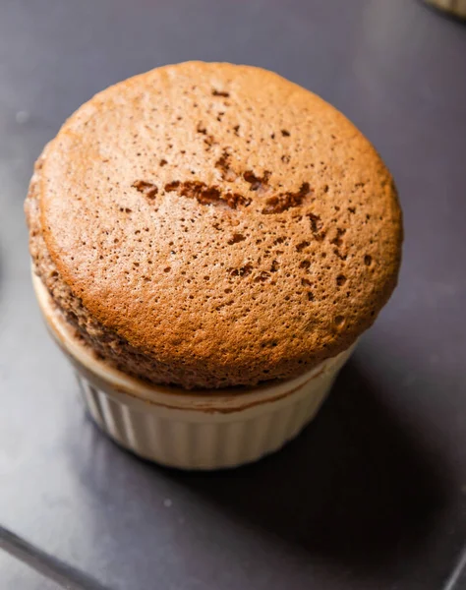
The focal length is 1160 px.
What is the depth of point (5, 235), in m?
0.383
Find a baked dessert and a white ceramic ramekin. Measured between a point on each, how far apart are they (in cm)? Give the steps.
Baked dessert: pixel (214, 230), depth ≈ 28.6 cm
White ceramic ramekin: pixel (190, 411), depth ≈ 29.7 cm
Offset across the image ≈ 4.6 cm
Depth offset = 29.7 - 28.6 = 1.1 cm
Straight-line distance = √(offset across the image² + depth offset²) = √(4.6² + 1.1²) = 4.7 cm
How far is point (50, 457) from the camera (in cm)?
34.2
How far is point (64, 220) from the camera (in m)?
0.287
